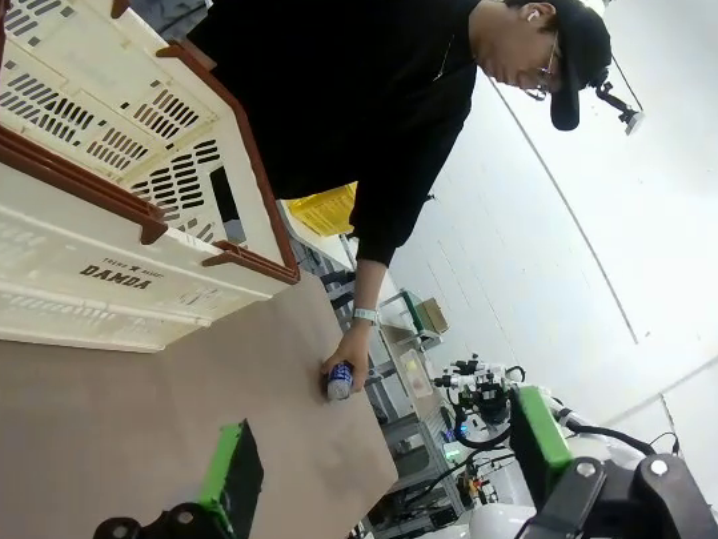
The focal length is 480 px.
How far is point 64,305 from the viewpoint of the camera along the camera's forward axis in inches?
13.37

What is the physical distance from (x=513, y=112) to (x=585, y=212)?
3.538 feet

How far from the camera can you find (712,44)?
3.31 m

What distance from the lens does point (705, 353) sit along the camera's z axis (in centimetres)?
351.4

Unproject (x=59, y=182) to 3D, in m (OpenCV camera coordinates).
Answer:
(-0.154, -0.044, 0.213)

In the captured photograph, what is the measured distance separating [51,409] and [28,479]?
3.30 inches

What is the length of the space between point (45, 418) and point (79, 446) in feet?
0.15

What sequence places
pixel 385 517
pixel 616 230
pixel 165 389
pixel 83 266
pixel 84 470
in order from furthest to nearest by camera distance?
pixel 616 230
pixel 385 517
pixel 165 389
pixel 84 470
pixel 83 266

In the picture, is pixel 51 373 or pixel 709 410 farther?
pixel 709 410

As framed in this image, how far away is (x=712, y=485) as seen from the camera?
3.48 metres

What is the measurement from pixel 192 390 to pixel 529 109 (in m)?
4.03

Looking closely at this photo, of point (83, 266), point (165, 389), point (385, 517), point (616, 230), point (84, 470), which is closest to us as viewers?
point (83, 266)

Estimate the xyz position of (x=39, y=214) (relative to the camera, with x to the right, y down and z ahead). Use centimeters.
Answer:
(-18.0, -3.1, 23.0)

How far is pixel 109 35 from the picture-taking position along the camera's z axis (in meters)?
0.39

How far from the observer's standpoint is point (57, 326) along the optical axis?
0.37 metres

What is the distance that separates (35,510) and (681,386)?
4656 millimetres

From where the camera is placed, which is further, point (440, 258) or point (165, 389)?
point (440, 258)

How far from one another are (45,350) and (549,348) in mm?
4120

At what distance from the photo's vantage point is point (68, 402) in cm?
41.0

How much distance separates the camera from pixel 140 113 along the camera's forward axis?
50.3 cm

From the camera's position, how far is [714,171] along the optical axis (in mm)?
3418

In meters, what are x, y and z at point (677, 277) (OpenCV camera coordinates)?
(2.775, 0.071, 3.585)
